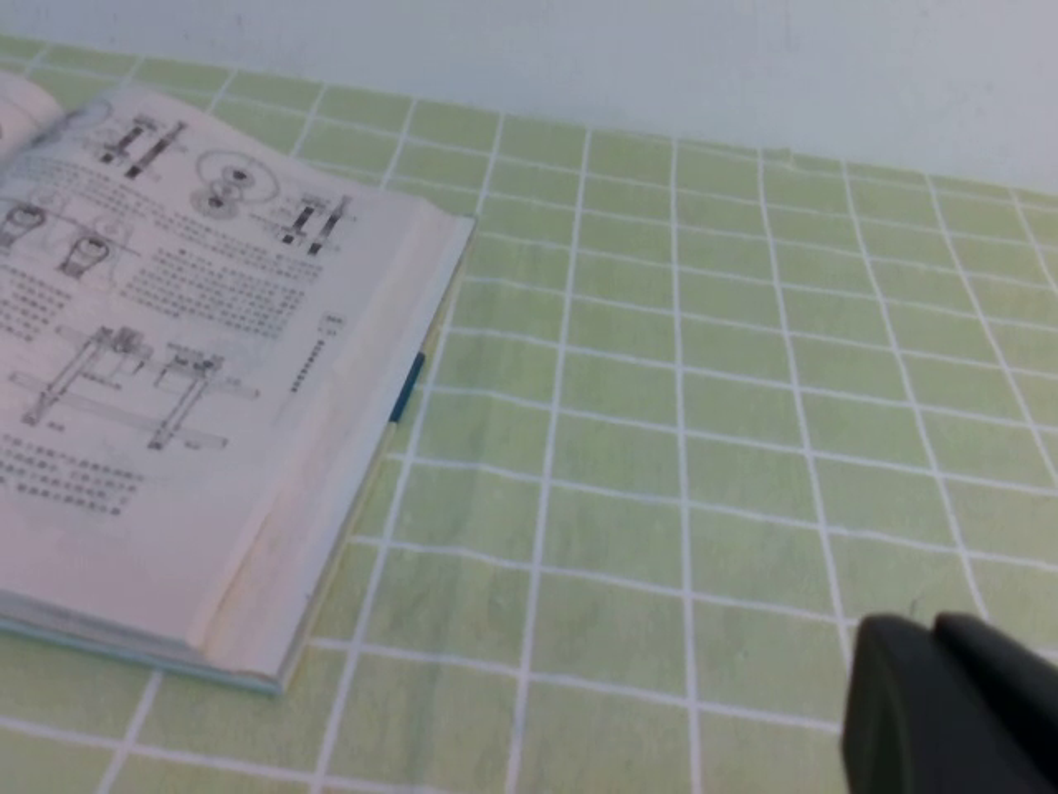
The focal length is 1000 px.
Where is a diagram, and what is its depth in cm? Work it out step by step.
Pixel: (237, 181)
Endpoints: (204, 185), (278, 185)
Size in pixels = 278 - 204 = 74 px
Physical size ≈ 3.3 cm
Distance from the camera = focal length × physical size / size in pixels = 1000 × 3.3 / 74 = 44.6 cm
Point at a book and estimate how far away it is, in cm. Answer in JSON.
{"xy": [219, 305], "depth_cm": 37.3}
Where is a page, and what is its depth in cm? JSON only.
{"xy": [30, 111], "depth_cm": 45.1}
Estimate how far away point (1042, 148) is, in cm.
56.5
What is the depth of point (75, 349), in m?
0.33
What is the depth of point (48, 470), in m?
0.30
